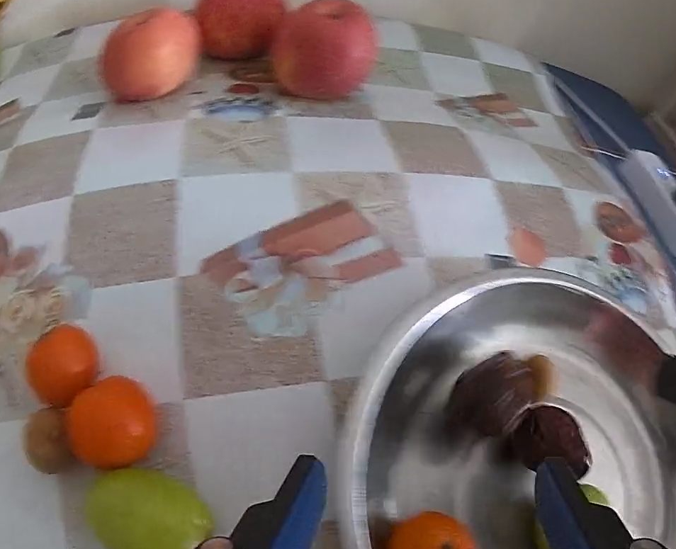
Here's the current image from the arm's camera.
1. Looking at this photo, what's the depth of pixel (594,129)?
405mm.
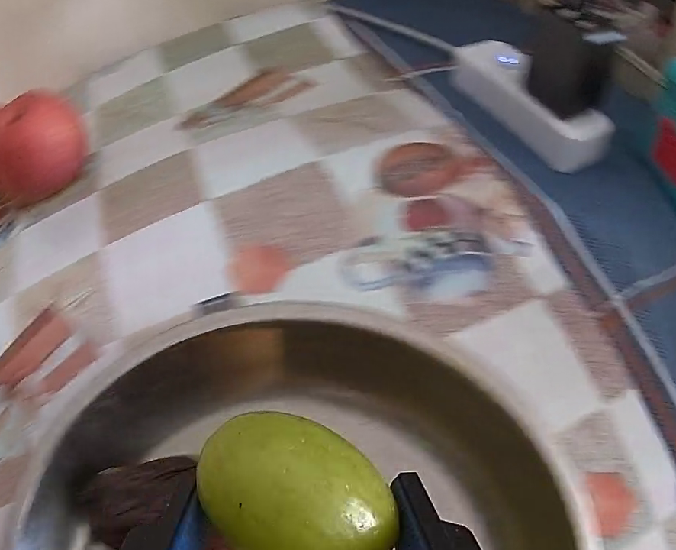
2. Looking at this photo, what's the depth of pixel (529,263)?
231mm.
